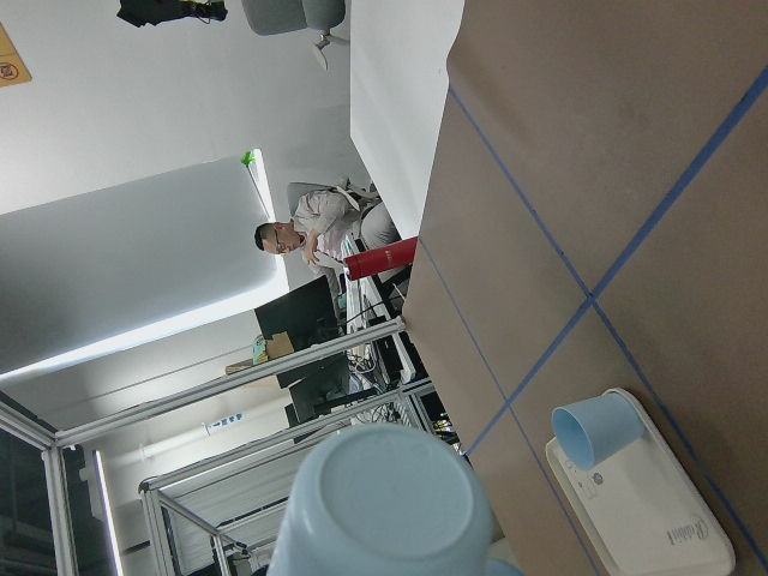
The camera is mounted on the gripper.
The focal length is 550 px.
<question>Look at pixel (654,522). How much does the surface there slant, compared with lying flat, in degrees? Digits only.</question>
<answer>0</answer>
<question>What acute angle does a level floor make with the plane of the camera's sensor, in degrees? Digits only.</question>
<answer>76</answer>
